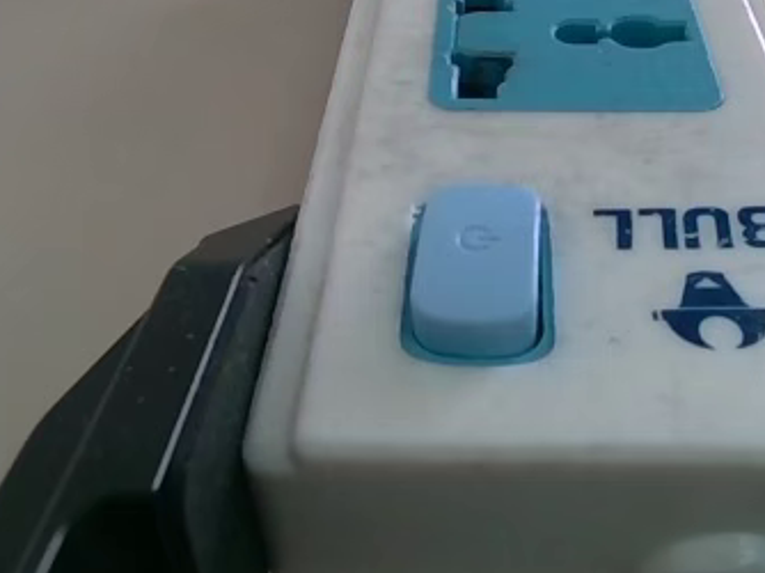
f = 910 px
lens-to-pale blue switch seen at <477, 271> distance: 75 millimeters
gripper opening for the pale blue switch seen at <477, 271>: 12 millimeters
